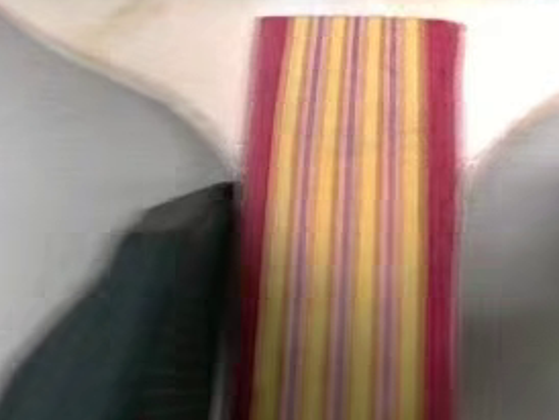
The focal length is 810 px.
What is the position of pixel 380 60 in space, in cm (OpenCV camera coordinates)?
(1.3, -1.9, 9.7)

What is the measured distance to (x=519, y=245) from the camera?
0.108m

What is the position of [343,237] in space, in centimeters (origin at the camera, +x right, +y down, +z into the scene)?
(0.7, 0.3, 9.0)

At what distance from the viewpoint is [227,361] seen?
0.089 meters

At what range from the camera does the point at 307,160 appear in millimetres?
94

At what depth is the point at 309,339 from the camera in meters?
0.087

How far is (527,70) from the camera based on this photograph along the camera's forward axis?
100 mm

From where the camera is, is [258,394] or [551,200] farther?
[551,200]

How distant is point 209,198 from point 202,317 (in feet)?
0.056

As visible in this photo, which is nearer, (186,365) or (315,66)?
(186,365)

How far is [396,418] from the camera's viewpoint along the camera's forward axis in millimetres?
84

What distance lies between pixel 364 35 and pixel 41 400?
2.24 inches

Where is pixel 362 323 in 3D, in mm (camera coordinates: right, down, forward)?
(9, 12, 87)

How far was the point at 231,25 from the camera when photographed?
10.4cm

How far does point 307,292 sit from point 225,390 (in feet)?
0.044

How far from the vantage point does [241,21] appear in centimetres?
10.4

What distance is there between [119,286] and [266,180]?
25 millimetres

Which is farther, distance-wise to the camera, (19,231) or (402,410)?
(19,231)

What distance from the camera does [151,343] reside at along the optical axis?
0.070 meters

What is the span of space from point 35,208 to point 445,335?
64 millimetres
